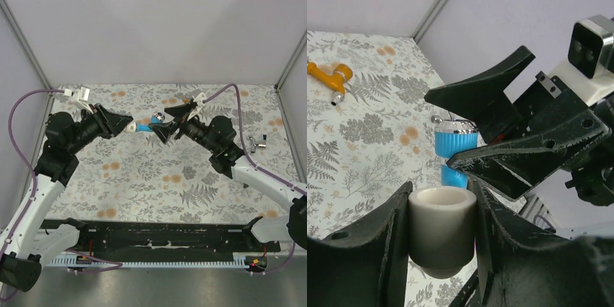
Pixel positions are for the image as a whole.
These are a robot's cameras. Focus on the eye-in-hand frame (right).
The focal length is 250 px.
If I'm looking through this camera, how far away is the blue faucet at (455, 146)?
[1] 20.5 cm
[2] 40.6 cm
[1]
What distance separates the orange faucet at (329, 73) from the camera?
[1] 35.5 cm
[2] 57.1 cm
[2]
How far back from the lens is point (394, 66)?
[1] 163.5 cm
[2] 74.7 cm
[2]
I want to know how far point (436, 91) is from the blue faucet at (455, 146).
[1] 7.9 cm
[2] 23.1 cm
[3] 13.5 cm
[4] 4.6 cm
[1]
